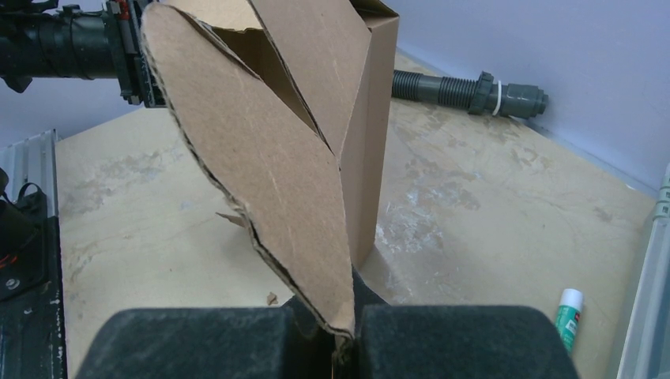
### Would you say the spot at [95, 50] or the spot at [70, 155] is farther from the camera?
The spot at [70, 155].

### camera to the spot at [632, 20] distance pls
40.5 centimeters.

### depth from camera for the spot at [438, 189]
48.6 centimeters.

